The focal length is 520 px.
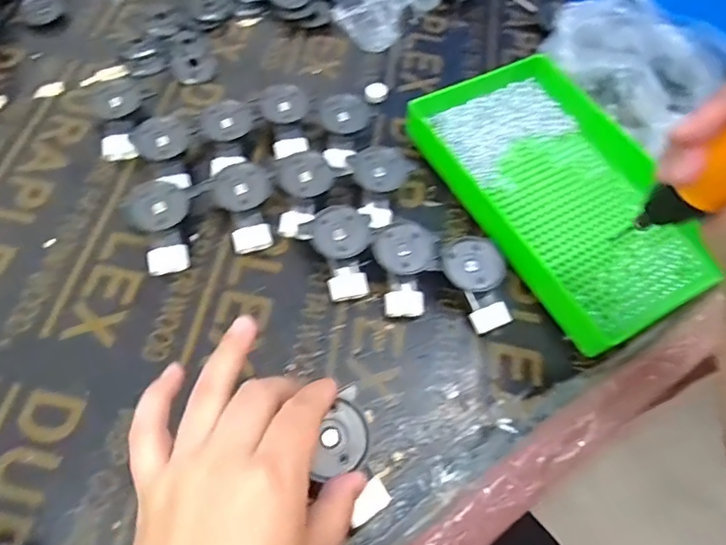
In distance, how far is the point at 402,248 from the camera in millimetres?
380

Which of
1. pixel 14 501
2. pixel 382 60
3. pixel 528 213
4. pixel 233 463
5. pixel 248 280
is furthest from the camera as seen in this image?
pixel 382 60

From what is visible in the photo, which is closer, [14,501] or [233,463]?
[233,463]

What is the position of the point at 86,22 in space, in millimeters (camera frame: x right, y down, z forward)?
(-280, -253, 503)

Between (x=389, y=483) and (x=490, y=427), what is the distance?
0.077 metres

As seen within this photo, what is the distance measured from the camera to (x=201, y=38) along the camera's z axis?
1.627ft

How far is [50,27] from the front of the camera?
0.494 m

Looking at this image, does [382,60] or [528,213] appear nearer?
[528,213]

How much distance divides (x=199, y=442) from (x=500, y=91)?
15.87 inches

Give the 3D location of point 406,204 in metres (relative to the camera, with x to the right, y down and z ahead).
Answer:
(0.036, -0.057, 0.431)

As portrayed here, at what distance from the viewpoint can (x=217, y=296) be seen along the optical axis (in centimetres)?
37.6

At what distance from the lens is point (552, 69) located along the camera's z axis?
464 millimetres

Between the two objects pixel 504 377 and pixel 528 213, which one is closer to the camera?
pixel 504 377

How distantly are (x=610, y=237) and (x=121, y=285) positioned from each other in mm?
376

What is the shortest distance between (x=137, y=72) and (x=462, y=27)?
335mm

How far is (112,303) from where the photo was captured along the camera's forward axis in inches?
14.35

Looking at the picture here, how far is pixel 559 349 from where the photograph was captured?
0.387m

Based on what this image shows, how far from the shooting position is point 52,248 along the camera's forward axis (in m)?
0.381

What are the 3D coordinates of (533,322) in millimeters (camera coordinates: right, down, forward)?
(127, 37, 394)

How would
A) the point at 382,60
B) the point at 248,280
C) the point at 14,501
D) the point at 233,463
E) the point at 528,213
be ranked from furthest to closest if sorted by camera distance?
1. the point at 382,60
2. the point at 528,213
3. the point at 248,280
4. the point at 14,501
5. the point at 233,463

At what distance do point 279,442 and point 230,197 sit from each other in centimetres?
22.0

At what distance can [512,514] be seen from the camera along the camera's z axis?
31.8 centimetres

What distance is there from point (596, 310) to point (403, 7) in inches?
14.14
